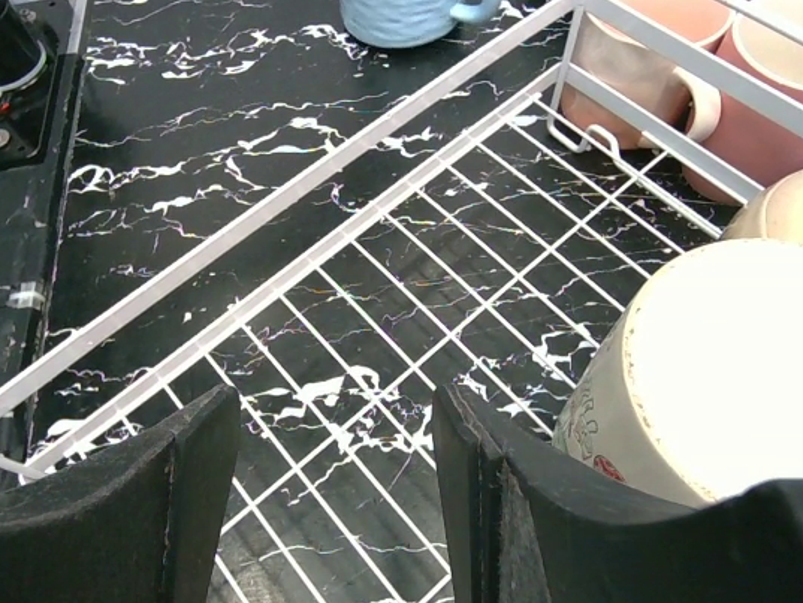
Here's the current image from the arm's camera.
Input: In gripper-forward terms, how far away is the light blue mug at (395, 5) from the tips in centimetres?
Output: 38.6 centimetres
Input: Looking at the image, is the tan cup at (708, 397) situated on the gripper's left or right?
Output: right
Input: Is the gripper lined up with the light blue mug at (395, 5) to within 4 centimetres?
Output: no
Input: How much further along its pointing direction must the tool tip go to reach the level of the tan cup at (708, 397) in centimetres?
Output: 1.0 centimetres
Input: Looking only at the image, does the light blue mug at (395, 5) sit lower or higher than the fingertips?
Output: higher
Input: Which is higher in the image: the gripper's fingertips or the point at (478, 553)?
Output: the gripper's fingertips
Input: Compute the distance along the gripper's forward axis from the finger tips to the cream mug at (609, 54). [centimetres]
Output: 26.4 centimetres
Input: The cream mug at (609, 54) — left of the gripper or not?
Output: no
